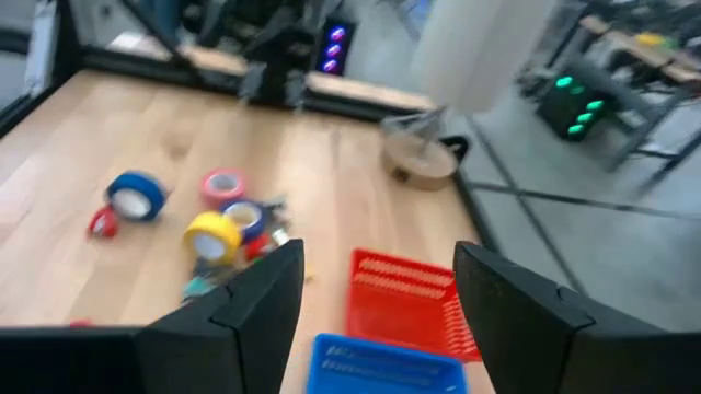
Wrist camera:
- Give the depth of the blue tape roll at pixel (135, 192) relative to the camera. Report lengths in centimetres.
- 41.1 cm
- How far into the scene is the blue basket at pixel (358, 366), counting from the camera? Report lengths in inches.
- 14.4 in
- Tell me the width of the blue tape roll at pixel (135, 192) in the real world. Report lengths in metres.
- 0.061 m
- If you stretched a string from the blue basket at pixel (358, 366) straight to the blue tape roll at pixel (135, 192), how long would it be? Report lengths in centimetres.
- 32.0 cm
